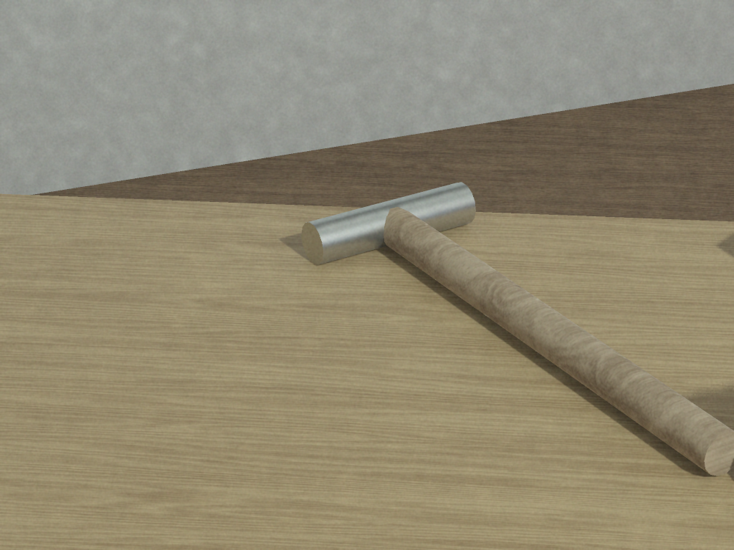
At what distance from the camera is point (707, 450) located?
42.60 inches

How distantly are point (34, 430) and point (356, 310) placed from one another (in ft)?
0.708

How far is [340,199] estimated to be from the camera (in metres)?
3.539

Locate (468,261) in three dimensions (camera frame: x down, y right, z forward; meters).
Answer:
(-0.008, 0.059, 1.260)

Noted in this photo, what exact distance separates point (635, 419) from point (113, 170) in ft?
8.361

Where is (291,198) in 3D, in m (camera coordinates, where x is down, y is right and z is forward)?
(-0.125, -0.124, 3.544)

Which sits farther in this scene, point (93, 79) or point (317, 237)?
point (93, 79)

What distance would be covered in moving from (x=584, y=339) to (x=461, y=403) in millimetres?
76

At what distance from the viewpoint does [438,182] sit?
359.3 cm

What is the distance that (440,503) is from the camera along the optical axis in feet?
3.531

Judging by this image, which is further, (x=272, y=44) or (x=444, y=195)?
(x=272, y=44)

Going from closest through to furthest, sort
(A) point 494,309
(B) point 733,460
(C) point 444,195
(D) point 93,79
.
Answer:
(B) point 733,460 → (A) point 494,309 → (C) point 444,195 → (D) point 93,79

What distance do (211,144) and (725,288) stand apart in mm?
2424

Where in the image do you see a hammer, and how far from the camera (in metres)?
(520, 314), 1.210 metres

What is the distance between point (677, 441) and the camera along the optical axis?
1.100 meters

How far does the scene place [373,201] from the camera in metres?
3.530

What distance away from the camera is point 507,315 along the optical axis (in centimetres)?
121.8

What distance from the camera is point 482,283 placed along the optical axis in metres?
1.241
